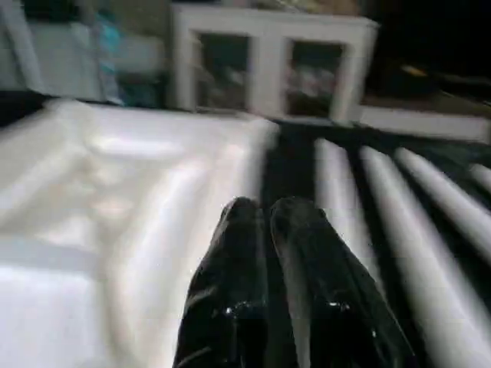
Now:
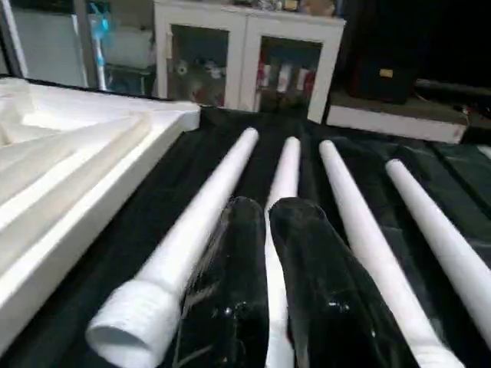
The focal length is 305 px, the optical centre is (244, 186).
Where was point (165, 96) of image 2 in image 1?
[189, 105]
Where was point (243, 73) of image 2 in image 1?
[267, 78]
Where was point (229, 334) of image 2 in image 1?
on the gripper
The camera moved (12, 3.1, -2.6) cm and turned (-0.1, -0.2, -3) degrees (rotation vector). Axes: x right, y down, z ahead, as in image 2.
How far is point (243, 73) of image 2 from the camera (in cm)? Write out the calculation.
Match in image 1: (267, 78)
Lens distortion: small
With the camera's turn undone = (267, 78) rotated by (0.1, 0.2, 3) degrees = (274, 79)
Disparity in x = 274 - 243 = 31 px
Pixels from centre = 274 - 244 = 30 px
Depth = (focal length · move right - pixels from centre · move ahead) / disparity = (305 · 12 - 30 · (-2.6)) / 31 = (3660 - (-78)) / 31 = 3738 / 31 = 120.6 cm
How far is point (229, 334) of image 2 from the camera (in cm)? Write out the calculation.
Match in image 1: it moves with the camera, so can't triangulate
Depth by eye ≈ 6.2 cm
